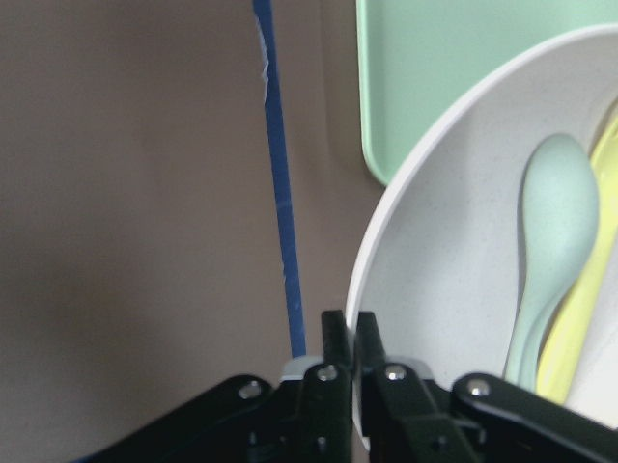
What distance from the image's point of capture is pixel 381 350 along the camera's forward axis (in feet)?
0.413

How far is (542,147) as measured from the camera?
17.3 centimetres

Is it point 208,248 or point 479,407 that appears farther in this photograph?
point 208,248

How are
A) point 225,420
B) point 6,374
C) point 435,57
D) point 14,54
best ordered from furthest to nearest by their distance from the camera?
point 435,57
point 6,374
point 14,54
point 225,420

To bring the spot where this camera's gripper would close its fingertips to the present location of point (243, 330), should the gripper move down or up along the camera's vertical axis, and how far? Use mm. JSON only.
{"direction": "down", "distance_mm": 21}

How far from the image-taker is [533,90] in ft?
0.508

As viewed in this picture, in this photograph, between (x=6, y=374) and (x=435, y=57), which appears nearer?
(x=6, y=374)

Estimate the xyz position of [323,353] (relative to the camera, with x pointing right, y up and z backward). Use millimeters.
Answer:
(2, -35, -126)

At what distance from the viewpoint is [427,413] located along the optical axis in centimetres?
9.1

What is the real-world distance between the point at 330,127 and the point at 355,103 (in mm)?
21

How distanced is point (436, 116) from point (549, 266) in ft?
0.441

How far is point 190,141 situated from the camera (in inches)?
8.98

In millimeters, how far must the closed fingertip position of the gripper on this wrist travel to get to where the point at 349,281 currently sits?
131

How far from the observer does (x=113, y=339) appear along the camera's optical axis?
238mm

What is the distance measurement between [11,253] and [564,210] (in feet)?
0.789

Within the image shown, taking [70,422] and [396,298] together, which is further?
[70,422]

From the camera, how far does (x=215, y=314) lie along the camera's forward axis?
25.8cm

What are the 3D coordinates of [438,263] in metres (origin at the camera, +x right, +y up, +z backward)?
(0.047, -0.013, -0.173)

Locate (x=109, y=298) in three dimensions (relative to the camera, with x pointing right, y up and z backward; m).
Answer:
(-0.107, -0.035, -0.232)

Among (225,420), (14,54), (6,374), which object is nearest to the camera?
(225,420)

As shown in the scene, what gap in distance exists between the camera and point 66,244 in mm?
217

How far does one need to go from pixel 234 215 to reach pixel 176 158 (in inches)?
1.69

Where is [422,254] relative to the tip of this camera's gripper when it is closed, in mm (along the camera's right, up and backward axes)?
(27, 30, -7)

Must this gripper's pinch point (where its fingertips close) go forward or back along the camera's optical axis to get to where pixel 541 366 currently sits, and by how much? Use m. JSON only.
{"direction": "forward", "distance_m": 0.041}

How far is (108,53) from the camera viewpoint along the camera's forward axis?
0.668ft

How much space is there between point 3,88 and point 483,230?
0.683ft

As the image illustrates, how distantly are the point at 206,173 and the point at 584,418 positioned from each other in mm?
194
